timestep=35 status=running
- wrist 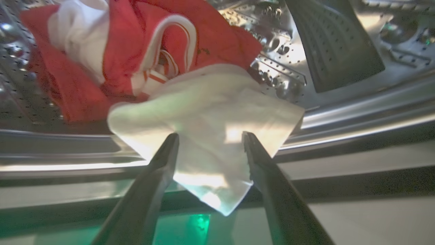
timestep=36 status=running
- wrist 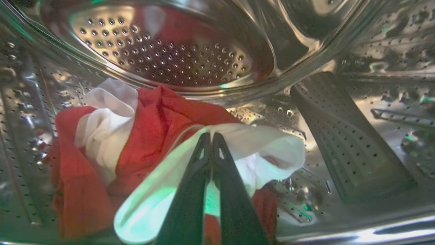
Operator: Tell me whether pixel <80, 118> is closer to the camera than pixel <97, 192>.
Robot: nope
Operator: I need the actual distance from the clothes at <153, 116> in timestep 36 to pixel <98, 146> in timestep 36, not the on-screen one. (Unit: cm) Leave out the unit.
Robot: 6.3
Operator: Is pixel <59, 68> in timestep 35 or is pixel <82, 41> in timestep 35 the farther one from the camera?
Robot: pixel <82, 41> in timestep 35
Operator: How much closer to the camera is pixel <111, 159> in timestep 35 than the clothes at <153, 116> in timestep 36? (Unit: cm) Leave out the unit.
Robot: 7.1
